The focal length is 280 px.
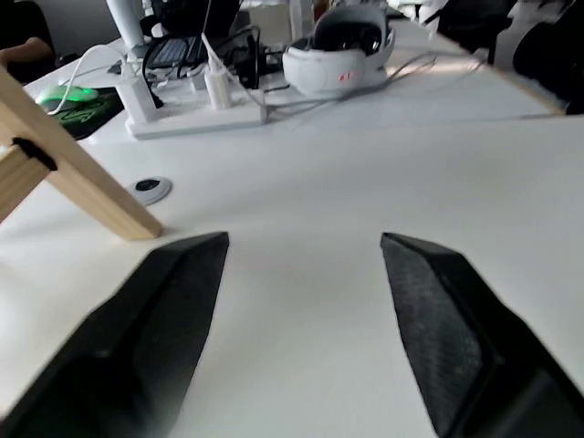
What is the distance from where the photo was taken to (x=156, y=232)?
27.2 centimetres

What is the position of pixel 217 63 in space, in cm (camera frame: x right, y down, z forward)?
(-12.3, -25.6, 42.4)

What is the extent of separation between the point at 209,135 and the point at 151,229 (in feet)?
0.769

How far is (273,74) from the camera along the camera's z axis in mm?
649

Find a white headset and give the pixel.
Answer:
(339, 50)

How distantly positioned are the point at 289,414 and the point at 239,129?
412 mm

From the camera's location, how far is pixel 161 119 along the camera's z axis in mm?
438

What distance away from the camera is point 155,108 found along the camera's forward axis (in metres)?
0.448

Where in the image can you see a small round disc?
(148, 188)

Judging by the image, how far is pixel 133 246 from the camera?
26.8 cm

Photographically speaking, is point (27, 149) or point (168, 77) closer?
point (27, 149)

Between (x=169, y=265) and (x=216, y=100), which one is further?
(x=216, y=100)

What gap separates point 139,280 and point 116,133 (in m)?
0.527

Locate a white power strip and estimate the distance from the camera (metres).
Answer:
[196,113], 0.447 metres

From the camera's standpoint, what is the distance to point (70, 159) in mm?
193

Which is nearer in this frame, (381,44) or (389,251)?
(389,251)

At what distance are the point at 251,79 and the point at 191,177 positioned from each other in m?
0.366

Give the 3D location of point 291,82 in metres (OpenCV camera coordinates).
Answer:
(-0.012, -0.279, 0.521)

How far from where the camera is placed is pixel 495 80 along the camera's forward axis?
1.719 feet

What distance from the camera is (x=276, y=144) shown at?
407 mm
